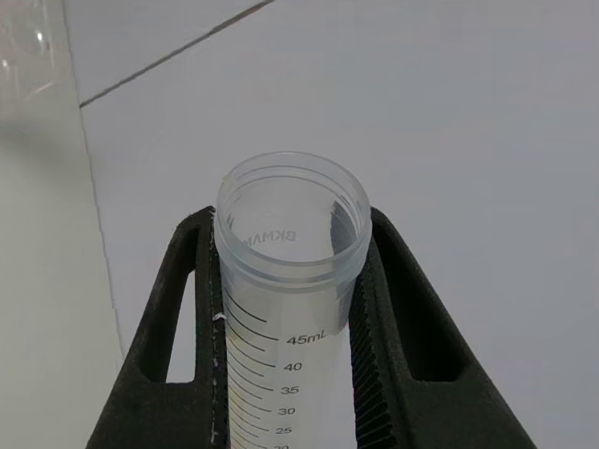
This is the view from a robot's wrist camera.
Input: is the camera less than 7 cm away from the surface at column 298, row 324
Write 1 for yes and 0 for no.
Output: 0
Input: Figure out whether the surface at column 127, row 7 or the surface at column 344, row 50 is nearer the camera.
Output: The surface at column 344, row 50.
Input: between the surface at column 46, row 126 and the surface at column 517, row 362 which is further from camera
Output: The surface at column 46, row 126.
